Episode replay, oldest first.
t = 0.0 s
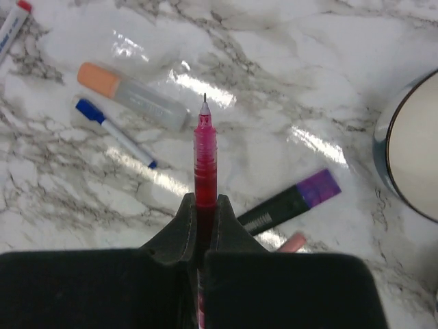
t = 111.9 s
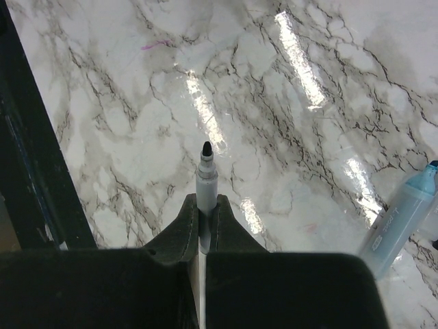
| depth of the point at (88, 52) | 12.0 in. |
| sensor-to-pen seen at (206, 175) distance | 4.4 in. |
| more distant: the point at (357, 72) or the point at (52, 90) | The point at (52, 90). |
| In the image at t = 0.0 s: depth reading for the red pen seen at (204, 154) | 4.3 in. |
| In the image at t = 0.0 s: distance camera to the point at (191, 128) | 10.6 in. |
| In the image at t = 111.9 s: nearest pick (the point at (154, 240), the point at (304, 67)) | The point at (154, 240). |
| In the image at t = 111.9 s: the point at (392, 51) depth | 8.3 in. |
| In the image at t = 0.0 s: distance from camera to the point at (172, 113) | 10.2 in. |
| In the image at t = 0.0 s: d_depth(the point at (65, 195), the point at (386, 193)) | 2.6 in. |
